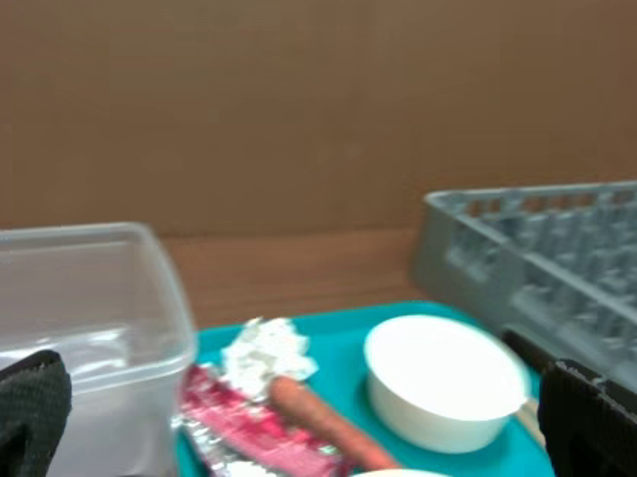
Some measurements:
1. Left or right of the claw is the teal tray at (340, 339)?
Right, I think.
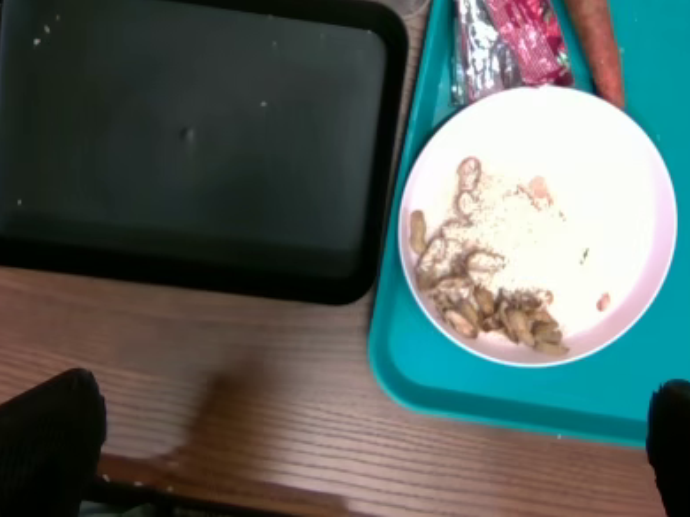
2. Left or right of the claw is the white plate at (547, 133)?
Right, I think.
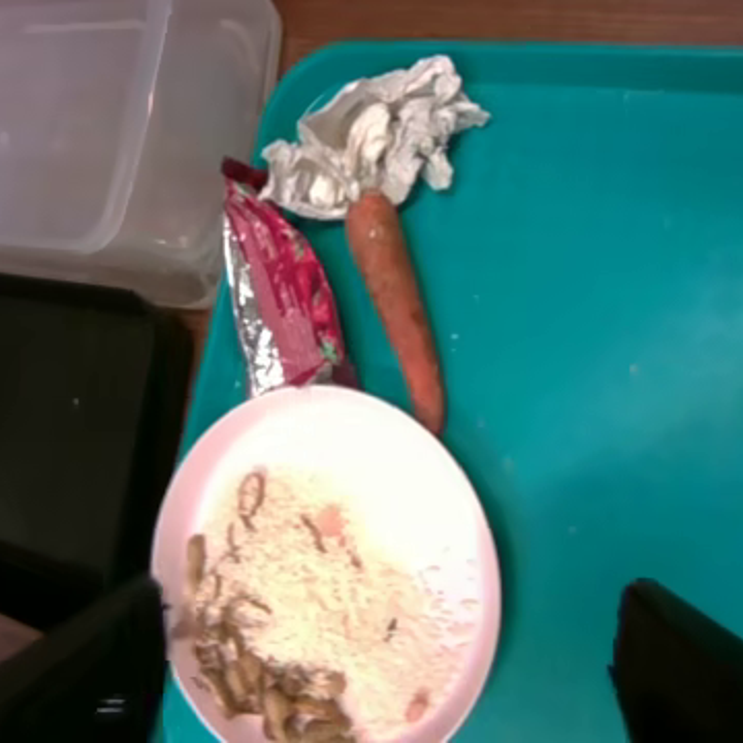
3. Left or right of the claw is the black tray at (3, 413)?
Left, I think.
